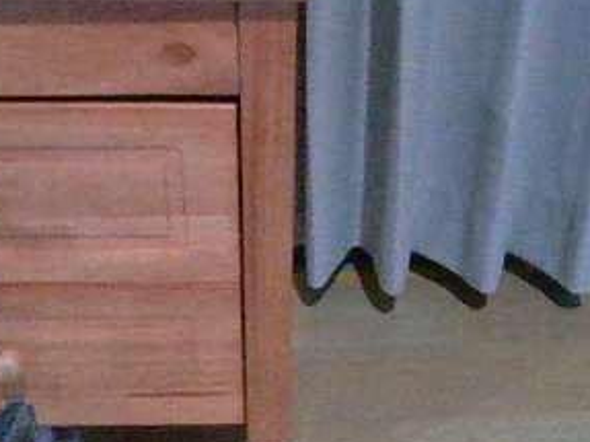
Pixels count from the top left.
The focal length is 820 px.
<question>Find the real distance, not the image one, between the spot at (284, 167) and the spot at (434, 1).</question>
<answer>345 mm</answer>
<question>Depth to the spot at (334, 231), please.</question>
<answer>967 mm</answer>
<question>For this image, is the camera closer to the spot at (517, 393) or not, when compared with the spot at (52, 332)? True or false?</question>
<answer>False</answer>
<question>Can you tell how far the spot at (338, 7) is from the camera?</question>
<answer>859 mm</answer>
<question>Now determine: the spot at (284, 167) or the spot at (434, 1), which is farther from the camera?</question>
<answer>The spot at (434, 1)</answer>
